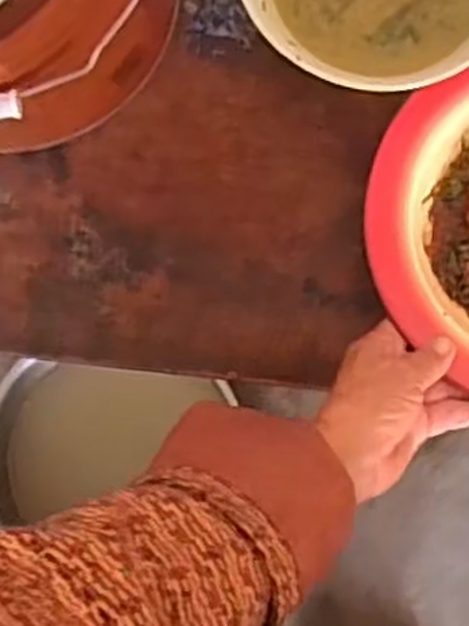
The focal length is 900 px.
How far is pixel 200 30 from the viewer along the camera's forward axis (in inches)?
23.54

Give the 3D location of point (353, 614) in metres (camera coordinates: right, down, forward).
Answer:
(0.150, 0.375, 1.133)

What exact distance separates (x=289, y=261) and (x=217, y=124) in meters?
0.102

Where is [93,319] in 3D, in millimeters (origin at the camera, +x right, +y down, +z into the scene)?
(-92, 3, 614)

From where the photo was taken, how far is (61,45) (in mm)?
468

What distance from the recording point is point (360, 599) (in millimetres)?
1136

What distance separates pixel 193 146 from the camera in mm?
595

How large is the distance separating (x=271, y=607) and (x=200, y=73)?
34.4cm

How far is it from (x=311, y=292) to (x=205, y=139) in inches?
4.82

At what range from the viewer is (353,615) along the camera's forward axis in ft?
3.715

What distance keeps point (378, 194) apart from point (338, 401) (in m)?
0.137

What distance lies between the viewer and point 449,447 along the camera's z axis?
115.1 cm

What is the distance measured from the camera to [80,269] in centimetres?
61.1

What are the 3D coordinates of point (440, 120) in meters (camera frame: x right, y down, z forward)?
(0.128, -0.120, 0.546)

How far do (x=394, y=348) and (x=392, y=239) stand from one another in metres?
0.072

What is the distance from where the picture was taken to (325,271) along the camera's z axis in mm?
588

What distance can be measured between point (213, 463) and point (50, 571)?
115 millimetres

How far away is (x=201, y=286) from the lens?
0.602m
